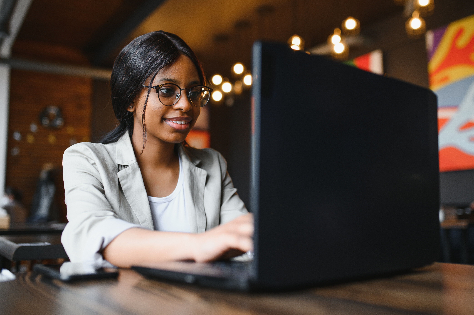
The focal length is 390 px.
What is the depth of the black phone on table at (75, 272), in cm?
56.7
